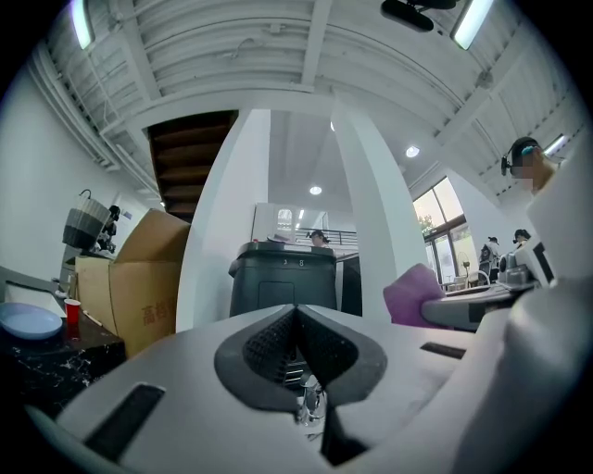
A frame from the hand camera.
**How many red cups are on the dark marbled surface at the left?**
One red cup

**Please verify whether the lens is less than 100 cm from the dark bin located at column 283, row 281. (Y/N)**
Y

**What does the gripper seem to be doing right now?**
It seems to be holding or reaching for a small clear, shiny object between its black jaws.

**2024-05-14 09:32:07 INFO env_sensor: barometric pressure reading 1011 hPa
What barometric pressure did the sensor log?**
The sensor logged a barometric pressure of 1011 hPa.

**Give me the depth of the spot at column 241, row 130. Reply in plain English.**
The camera is separated from the spot at column 241, row 130 by 89.8 cm.

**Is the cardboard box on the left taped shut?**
No, its flap is open.

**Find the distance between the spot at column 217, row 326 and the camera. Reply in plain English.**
The distance from the camera to the spot at column 217, row 326 is 6.7 cm.

